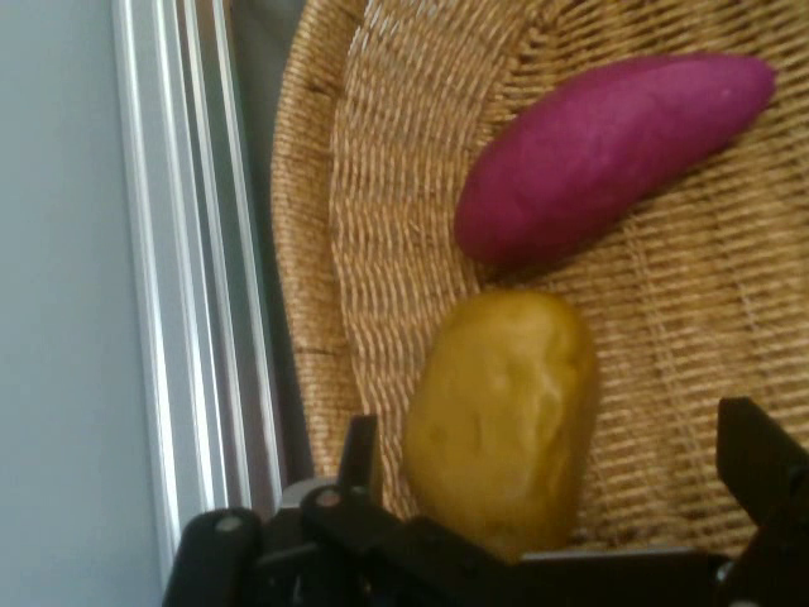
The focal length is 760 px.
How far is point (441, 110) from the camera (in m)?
0.31
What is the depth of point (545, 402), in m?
0.24
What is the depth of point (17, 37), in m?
0.50
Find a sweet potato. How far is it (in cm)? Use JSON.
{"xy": [607, 151], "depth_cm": 24.1}
